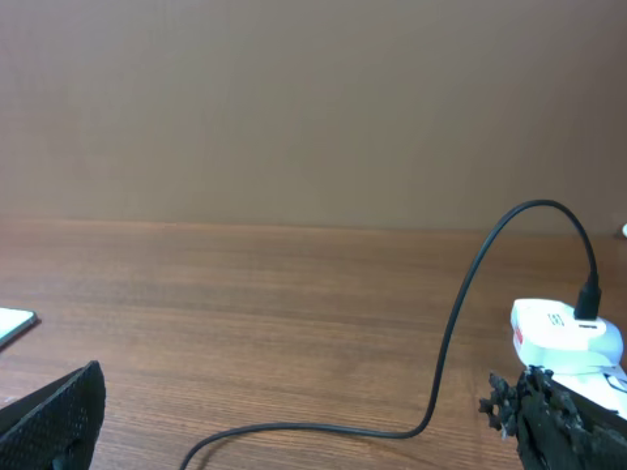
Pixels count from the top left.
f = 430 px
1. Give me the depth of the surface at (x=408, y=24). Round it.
Roughly 20 in
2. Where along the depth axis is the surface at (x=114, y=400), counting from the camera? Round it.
Roughly 13 in
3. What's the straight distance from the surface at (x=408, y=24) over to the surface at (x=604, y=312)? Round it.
Roughly 15 in
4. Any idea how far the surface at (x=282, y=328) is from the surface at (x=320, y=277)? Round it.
Roughly 4 in
